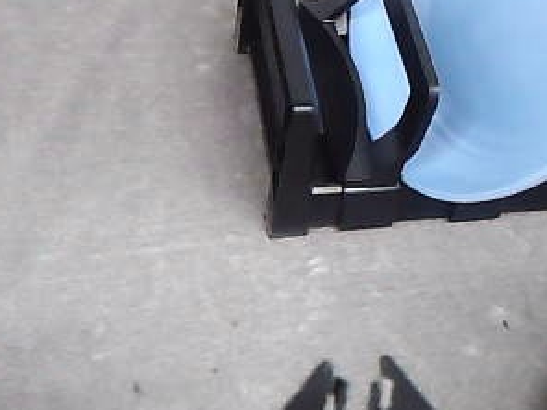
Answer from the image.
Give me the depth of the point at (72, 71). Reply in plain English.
I'd say 39.5 cm.
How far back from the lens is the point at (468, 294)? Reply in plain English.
34.5 cm from the camera.
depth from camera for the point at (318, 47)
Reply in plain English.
Its depth is about 38.8 cm.
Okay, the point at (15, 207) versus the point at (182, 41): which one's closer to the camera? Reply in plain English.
The point at (15, 207), by the look of it.
